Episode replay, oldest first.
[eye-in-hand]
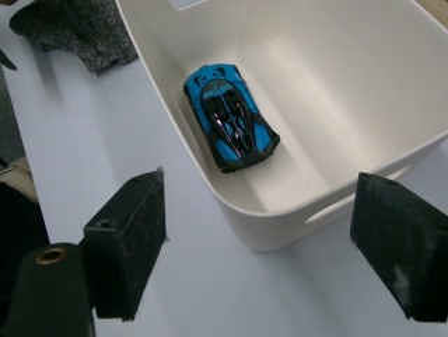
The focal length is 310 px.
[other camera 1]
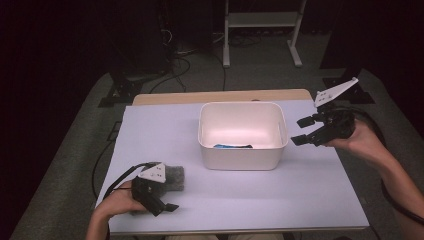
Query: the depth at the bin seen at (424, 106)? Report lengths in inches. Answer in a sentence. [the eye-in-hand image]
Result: The range from the camera to the bin seen at (424, 106) is 9.9 in.
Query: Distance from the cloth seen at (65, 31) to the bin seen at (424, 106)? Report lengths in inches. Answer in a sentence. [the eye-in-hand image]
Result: The estimated distance from the cloth seen at (65, 31) to the bin seen at (424, 106) is 16.4 in.
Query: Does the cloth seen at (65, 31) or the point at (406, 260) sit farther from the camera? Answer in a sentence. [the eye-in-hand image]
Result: Of the pair the cloth seen at (65, 31) and the point at (406, 260), the one farther out is the cloth seen at (65, 31).
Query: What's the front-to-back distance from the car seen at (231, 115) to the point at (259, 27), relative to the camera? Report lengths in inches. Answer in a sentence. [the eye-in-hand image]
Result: Depth-wise, the point at (259, 27) exceeds the car seen at (231, 115) by 2.7 in.
